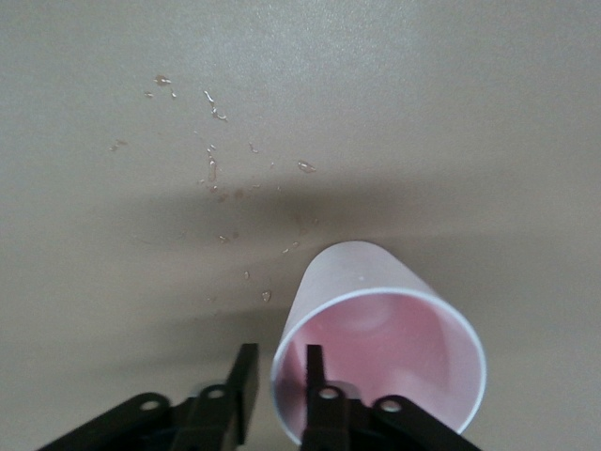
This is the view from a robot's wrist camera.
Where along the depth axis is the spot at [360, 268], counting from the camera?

Around 14.9 centimetres.

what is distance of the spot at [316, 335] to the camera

Around 19.7 centimetres.

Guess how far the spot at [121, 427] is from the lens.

Around 9.9 centimetres.

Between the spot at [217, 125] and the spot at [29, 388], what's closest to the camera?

The spot at [217, 125].

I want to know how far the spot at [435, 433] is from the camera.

Around 9.7 centimetres.

